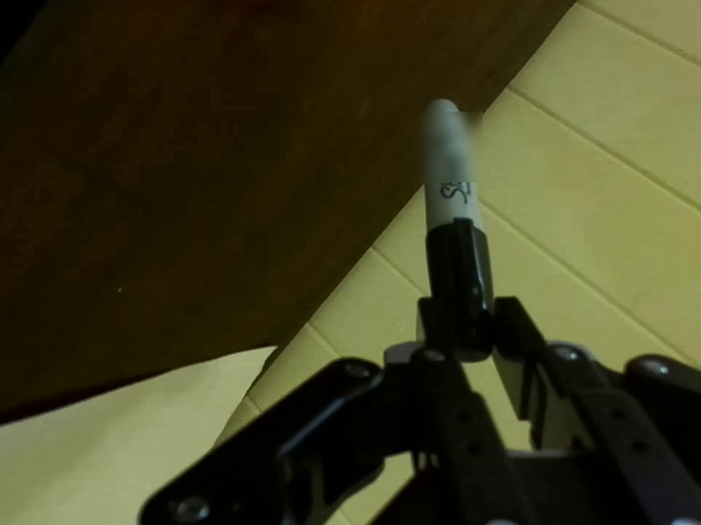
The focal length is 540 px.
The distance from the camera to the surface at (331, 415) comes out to 10.9 cm.
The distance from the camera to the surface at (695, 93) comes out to 38.5 cm.
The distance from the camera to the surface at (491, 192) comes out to 43.7 cm.
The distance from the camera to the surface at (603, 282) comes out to 40.3 cm.
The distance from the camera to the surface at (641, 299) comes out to 39.3 cm.
